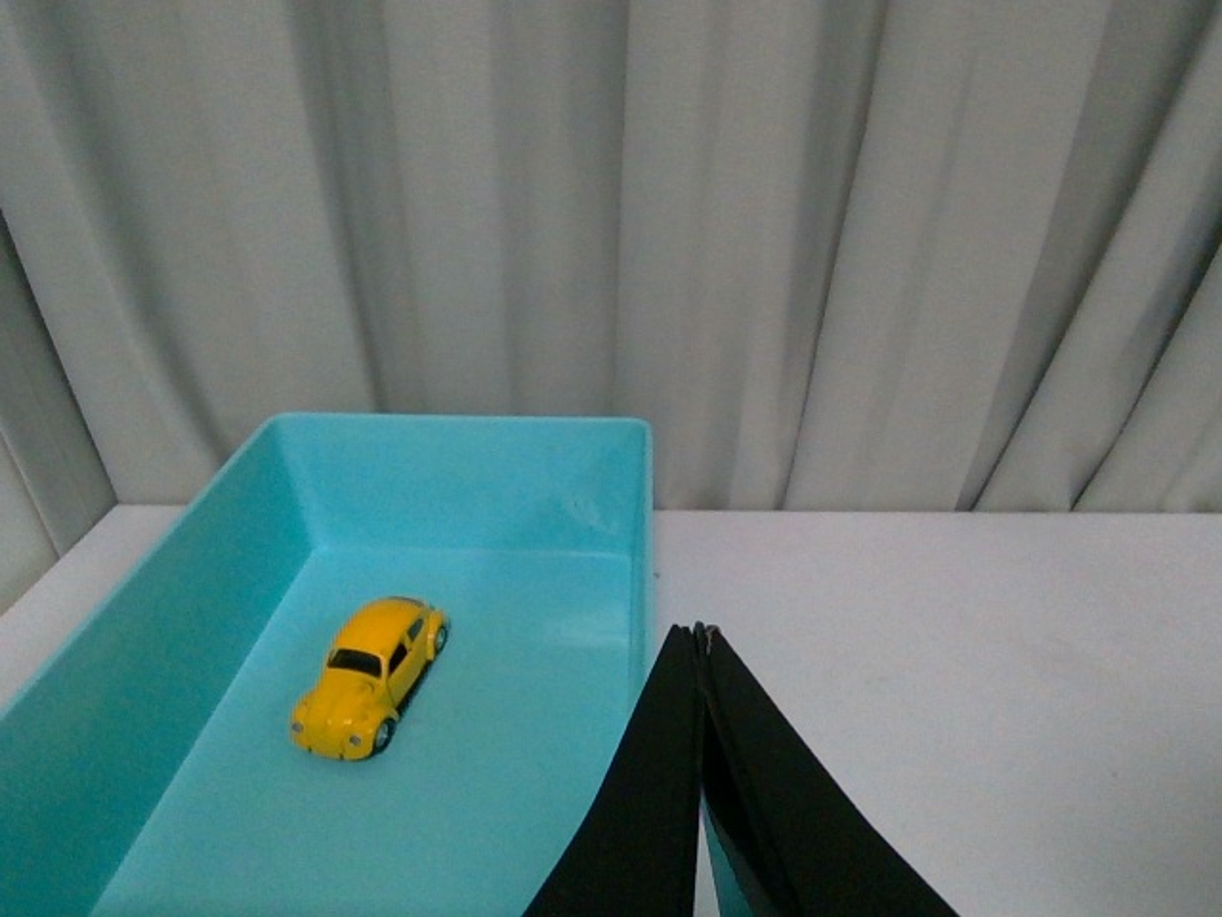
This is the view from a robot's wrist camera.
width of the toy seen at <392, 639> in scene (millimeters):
45
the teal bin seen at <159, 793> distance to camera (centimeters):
36
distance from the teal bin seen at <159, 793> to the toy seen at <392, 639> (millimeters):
127
